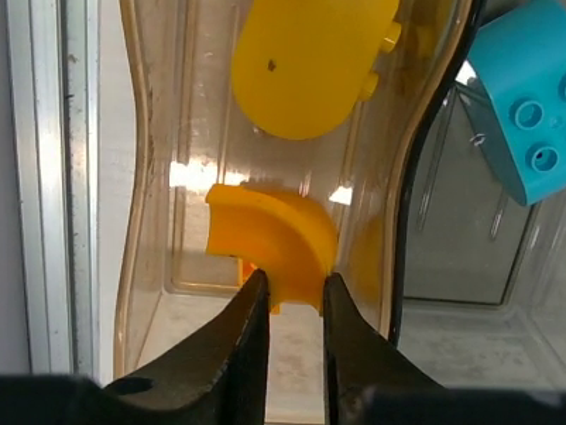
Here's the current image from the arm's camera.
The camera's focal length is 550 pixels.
Question: If you stretched a string from the spot at pixel (x=54, y=95) straight to the spot at pixel (x=425, y=19), how long would it be? Round it. Spell it out.
Answer: fourteen centimetres

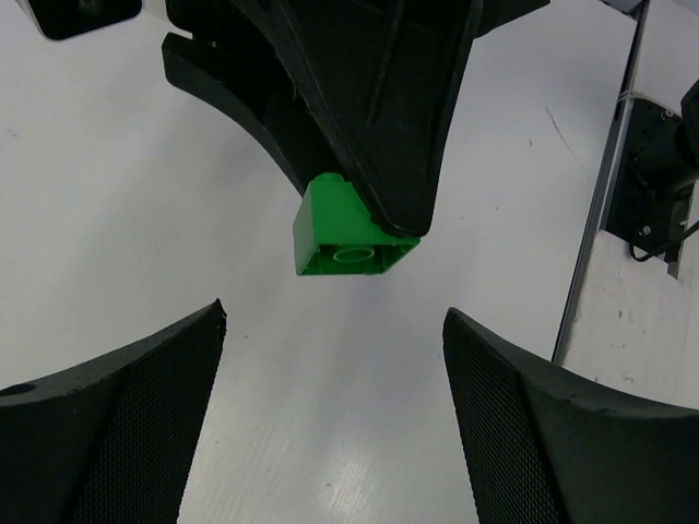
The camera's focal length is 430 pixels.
Question: If you stretched a string from the spot at pixel (x=213, y=55) straight to the spot at pixel (x=323, y=55), how long would it be? Round it. Spell it out.
Answer: seven centimetres

